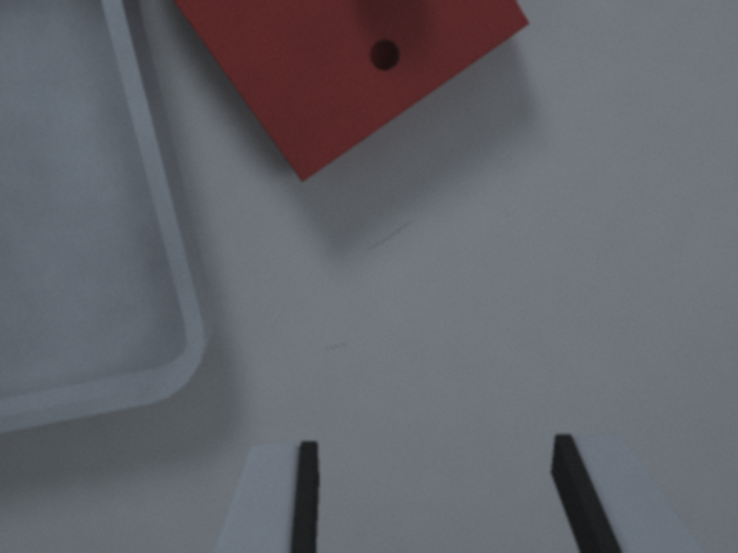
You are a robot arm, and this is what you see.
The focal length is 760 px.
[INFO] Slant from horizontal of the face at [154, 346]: 0°
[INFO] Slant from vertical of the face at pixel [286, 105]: 90°
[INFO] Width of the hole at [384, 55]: 8 millimetres
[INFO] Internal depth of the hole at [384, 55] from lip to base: 8 millimetres
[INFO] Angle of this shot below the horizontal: 76°
